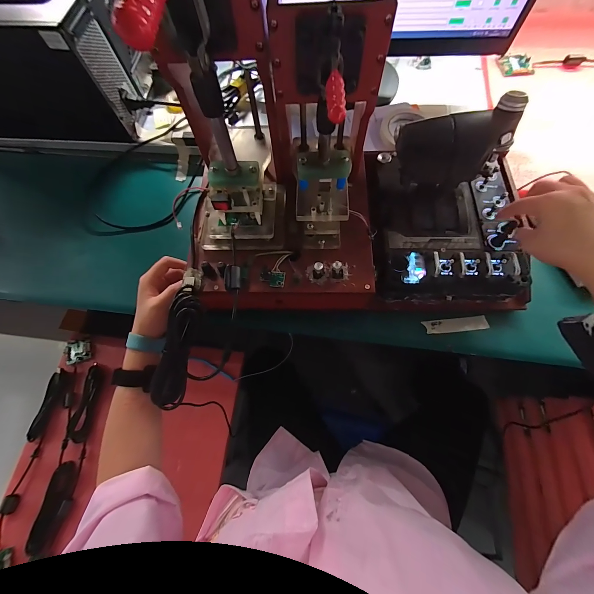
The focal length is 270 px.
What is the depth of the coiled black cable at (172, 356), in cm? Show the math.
Endpoints: (192, 291), (162, 409)
Physical size ≈ 15.3 cm
Apparent size = √((192 - 162)² + (409 - 291)²) = 122 px
Depth = focal length · physical size / apparent size = 270 · 15.3 / 122 = 33.9 cm
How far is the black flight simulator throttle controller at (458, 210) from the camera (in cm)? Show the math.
Endpoints: (505, 92), (504, 302)
Physical size ≈ 28.8 cm
Apparent size = √((505 - 504)² + (302 - 92)²) = 210 px
Depth = focal length · physical size / apparent size = 270 · 28.8 / 210 = 37.0 cm
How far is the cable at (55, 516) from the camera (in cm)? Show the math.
Endpoints: (73, 461), (35, 559)
Physical size ≈ 20.5 cm
Apparent size = √((73 - 35)² + (559 - 461)²) = 105 px
Depth = focal length · physical size / apparent size = 270 · 20.5 / 105 = 52.7 cm
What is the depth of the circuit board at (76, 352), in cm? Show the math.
Endpoints: (64, 352), (92, 352)
Physical size ≈ 6.7 cm
Apparent size = 92 - 64 = 28 px
Depth = focal length · physical size / apparent size = 270 · 6.7 / 28 = 64.6 cm
